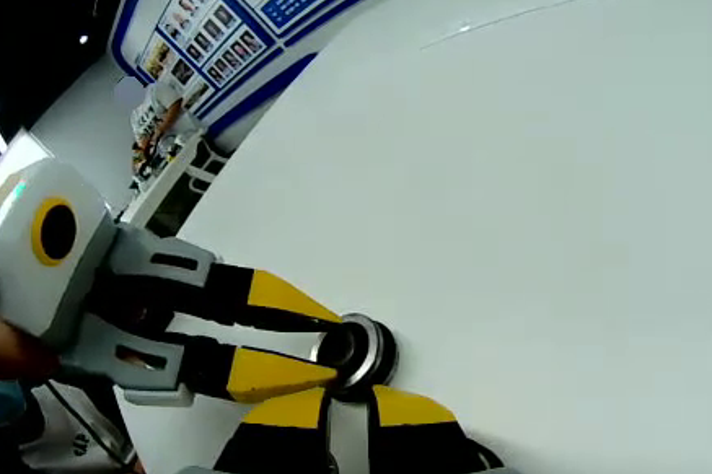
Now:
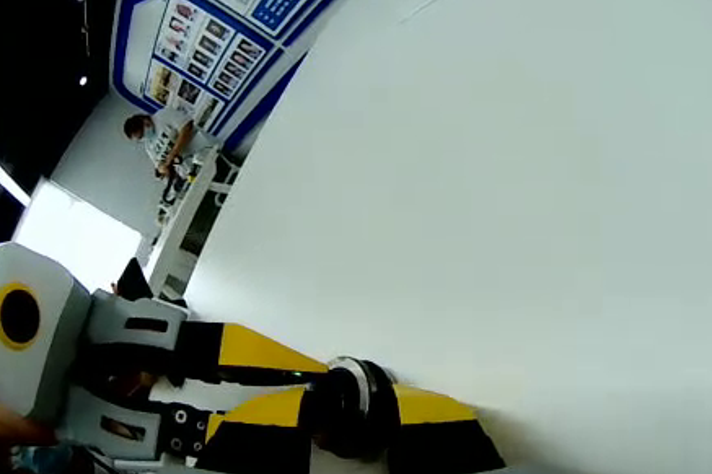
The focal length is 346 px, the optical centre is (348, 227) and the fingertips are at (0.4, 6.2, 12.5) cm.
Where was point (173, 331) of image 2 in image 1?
[203, 270]
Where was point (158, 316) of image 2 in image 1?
[187, 255]
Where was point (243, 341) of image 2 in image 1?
[271, 286]
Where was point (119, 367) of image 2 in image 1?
[140, 300]
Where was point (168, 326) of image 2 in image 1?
[198, 265]
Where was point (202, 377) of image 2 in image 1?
[218, 319]
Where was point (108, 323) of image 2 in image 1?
[132, 255]
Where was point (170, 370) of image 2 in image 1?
[193, 307]
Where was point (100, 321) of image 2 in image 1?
[123, 253]
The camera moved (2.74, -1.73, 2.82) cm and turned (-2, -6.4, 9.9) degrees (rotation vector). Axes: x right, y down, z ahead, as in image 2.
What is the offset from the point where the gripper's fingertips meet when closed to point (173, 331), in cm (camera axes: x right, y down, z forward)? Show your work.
In image 1: (203, 270)
Lens distortion: too large to triangulate
Depth by eye ≈ 13.4 cm
Right of the camera ≈ -7.7 cm
Down from the camera ≈ 4.6 cm
Offset = (right, down, depth) - fingertips = (-7.7, 4.6, 13.4) - (0.4, 6.2, 12.5) = (-8.1, -1.6, 0.9) cm
Would the fingertips close on that exact spot? no
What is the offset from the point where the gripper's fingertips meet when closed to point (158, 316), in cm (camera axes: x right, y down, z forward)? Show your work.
In image 1: (187, 255)
Lens distortion: too large to triangulate
Depth by eye ≈ 13.9 cm
Right of the camera ≈ -8.8 cm
Down from the camera ≈ 4.1 cm
Offset = (right, down, depth) - fingertips = (-8.8, 4.1, 13.9) - (0.4, 6.2, 12.5) = (-9.2, -2.1, 1.4) cm
Would the fingertips close on that exact spot? no
